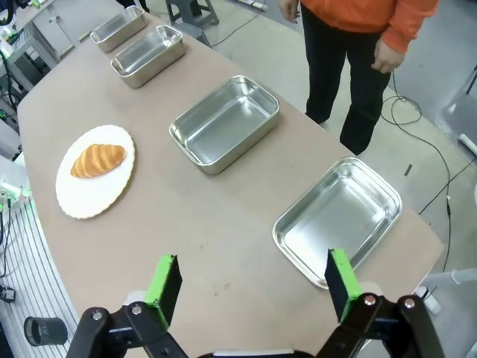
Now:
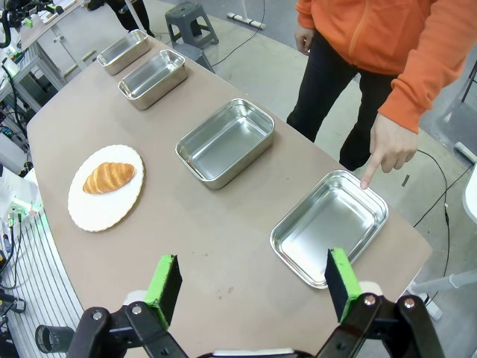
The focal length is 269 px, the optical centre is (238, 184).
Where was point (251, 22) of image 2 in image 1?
[253, 4]
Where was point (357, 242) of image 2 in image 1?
[366, 237]
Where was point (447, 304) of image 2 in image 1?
[446, 299]
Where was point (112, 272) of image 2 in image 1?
[100, 263]
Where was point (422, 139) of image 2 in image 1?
[426, 129]
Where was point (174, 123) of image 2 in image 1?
[169, 102]
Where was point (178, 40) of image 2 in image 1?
[177, 20]
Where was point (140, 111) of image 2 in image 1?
[133, 89]
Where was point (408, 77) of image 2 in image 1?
moved
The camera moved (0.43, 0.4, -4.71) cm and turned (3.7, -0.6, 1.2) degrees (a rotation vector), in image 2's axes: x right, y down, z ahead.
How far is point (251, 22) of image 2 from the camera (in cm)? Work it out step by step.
Match in image 1: (253, 4)
Lens distortion: too large to triangulate
Estimated depth ~ 224.8 cm
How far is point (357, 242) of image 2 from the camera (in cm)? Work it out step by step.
Match in image 1: (366, 237)
Lens distortion: too large to triangulate
Estimated depth ~ 43.4 cm
